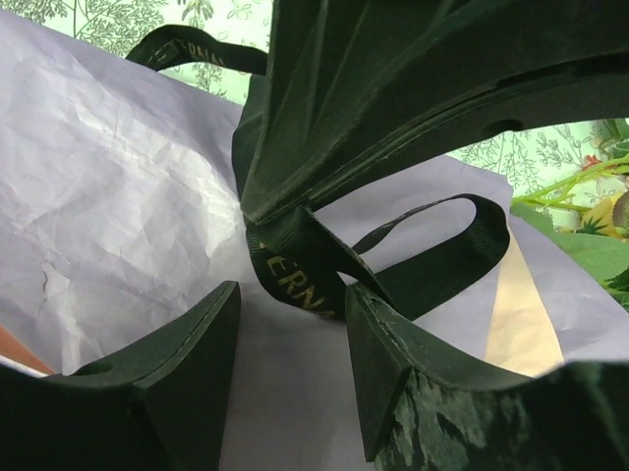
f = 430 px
how far left-right is the paper at 54,182 relative to the hand
(Unit: inches) Leave out the unit. Count right as positive.
=> -2.9
The paper at 54,182 — how far ahead of the fingertips along the approach axis in inches? Leave out the unit.
=> 0.7
